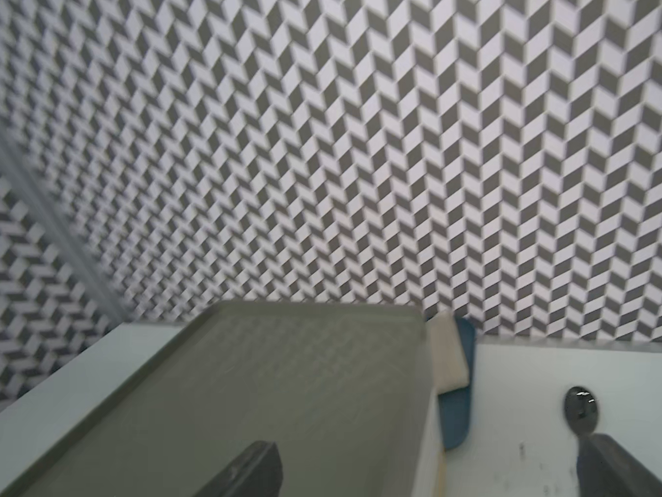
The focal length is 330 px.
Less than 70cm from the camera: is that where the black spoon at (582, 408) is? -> Yes
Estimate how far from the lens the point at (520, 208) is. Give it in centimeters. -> ~37.9cm
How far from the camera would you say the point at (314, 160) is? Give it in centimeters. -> ~46.7cm
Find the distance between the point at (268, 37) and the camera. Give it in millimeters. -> ~418mm
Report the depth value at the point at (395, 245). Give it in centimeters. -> ~47.4cm
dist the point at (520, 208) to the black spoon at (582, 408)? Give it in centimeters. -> ~23.6cm
